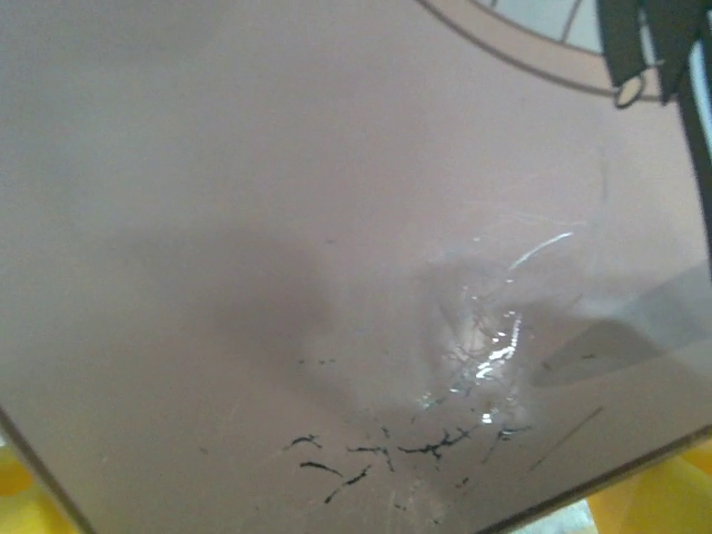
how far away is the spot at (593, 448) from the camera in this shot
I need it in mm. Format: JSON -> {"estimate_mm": 72}
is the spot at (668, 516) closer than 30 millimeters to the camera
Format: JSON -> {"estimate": false}
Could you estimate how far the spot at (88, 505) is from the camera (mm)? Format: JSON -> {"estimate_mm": 62}
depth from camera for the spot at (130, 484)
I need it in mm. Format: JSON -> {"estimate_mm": 62}
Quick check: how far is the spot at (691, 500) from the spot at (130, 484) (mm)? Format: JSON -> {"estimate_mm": 79}
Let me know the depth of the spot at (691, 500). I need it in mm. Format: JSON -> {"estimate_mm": 60}
